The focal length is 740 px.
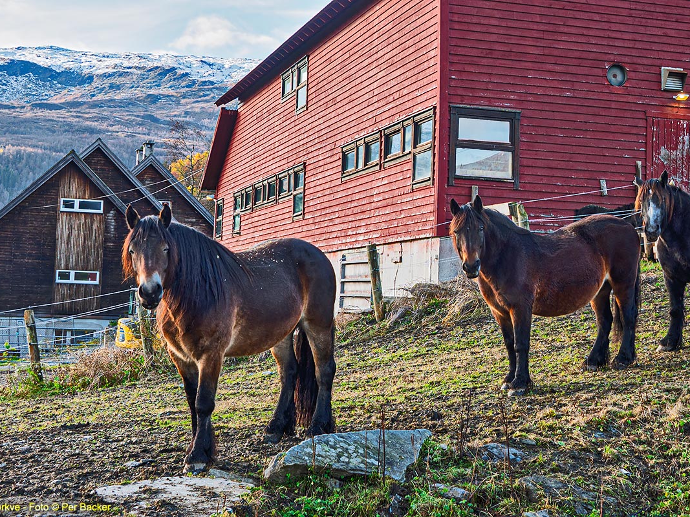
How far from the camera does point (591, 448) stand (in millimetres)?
4889

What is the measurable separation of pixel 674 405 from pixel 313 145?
1697 cm

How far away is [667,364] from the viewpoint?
278 inches

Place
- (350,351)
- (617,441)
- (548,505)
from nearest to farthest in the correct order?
(548,505), (617,441), (350,351)

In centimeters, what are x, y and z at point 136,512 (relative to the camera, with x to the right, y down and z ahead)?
(-111, 136, 399)

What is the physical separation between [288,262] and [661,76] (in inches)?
502

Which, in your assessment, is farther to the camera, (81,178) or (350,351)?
(81,178)

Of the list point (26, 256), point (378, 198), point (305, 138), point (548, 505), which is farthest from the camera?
point (26, 256)

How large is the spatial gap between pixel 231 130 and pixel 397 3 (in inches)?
550

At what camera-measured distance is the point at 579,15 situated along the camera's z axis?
1540 centimetres

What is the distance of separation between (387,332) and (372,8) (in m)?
9.16

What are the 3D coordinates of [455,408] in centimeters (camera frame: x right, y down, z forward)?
(93, 126, 623)

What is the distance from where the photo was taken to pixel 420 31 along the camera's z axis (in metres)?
15.7

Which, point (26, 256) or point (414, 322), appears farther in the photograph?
point (26, 256)

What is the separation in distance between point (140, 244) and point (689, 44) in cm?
1492

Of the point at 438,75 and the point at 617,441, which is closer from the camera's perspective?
the point at 617,441

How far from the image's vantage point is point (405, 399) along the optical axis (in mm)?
6973

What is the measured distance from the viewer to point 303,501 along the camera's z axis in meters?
4.11

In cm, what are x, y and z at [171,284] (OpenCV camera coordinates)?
(-116, 17, 499)

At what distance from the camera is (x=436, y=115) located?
14.9 metres

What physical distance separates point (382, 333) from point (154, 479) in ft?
27.2

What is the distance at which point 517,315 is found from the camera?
22.1 feet

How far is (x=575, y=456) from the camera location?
4.78 metres
